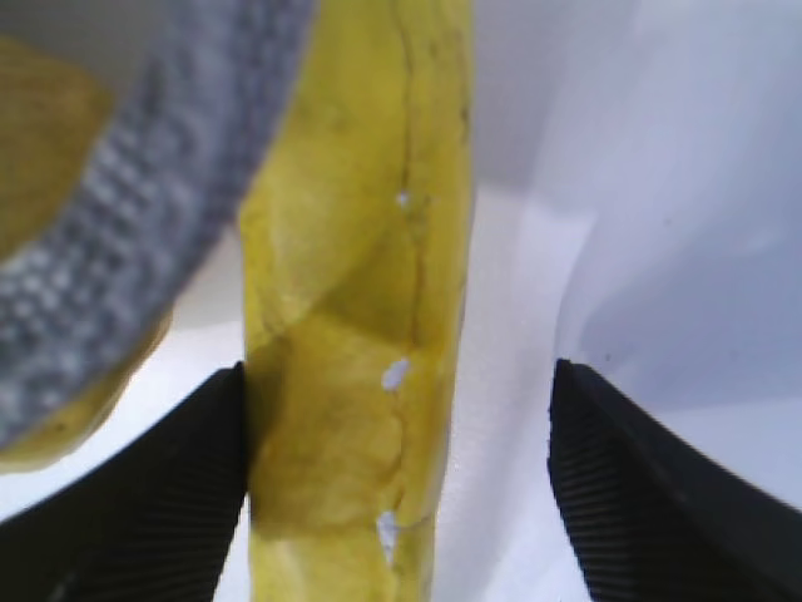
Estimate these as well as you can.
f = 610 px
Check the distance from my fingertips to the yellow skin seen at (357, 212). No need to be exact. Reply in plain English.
Approximately 46 millimetres.
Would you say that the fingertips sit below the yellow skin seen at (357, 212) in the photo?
Yes.
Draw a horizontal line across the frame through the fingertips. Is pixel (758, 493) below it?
Yes.
